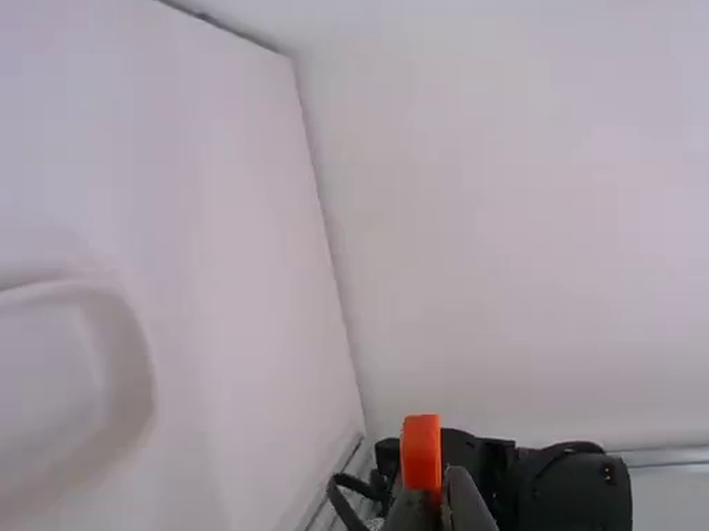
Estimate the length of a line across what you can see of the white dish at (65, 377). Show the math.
Physical size ≈ 14.9 cm
Edges: (65, 280), (65, 494)
Size in pixels = 494 − 280 = 214 px
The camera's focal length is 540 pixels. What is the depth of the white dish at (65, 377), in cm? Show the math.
Distance from the camera = focal length × physical size ÷ size in pixels = 540 × 14.9 ÷ 214 = 37.6 cm
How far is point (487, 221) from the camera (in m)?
0.917
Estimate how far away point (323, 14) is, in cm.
75.5
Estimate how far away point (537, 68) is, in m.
0.832
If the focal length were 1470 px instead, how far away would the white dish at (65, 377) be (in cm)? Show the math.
Distance from the camera = focal length × physical size ÷ size in pixels = 1470 × 14.9 ÷ 214 = 102.4 cm
